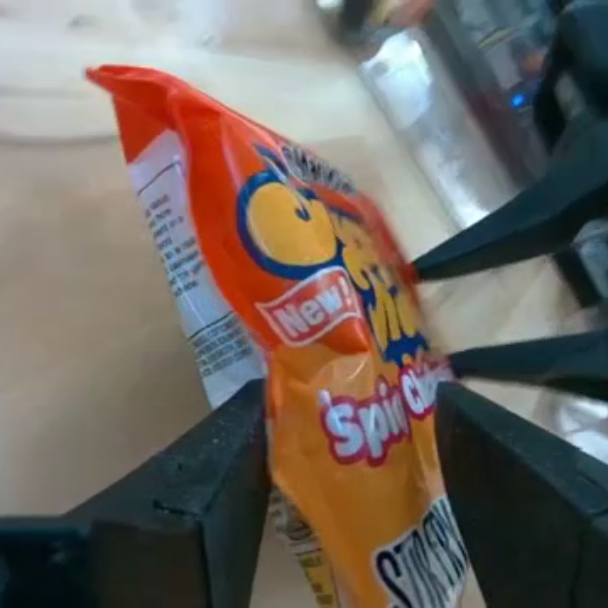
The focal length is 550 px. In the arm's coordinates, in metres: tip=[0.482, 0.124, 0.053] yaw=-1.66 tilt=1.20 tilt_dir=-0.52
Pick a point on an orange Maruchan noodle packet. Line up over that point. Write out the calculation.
Orange Maruchan noodle packet: pixel (293, 245)
Where the gripper would land: (196, 471)
Error right in the image ≈ -0.029 m (measured in the arm's xy plane; from this camera angle, the point appears right of the landing spot)
Error up in the image ≈ 0.015 m
Image right, in the arm's axes = (cos(yaw), sin(yaw)) = (cos(-1.66), sin(-1.66)) = (-0.089, -0.996)
Image up, in the arm's axes = (-sin(yaw), cos(yaw)) = (0.996, -0.089)
Move = error right * image right + error up * image up = -0.029 * (-0.089, -0.996) + 0.015 * (0.996, -0.089) = (0.018, 0.028) m
Goal = tip + move = (0.482, 0.124) + (0.018, 0.028) = (0.500, 0.152) m
Length of the move = sqrt(0.018^2 + 0.028^2) = 0.033 m
Lined up before moving (within 0.02 m)? 0.033 >= 0.02, so no
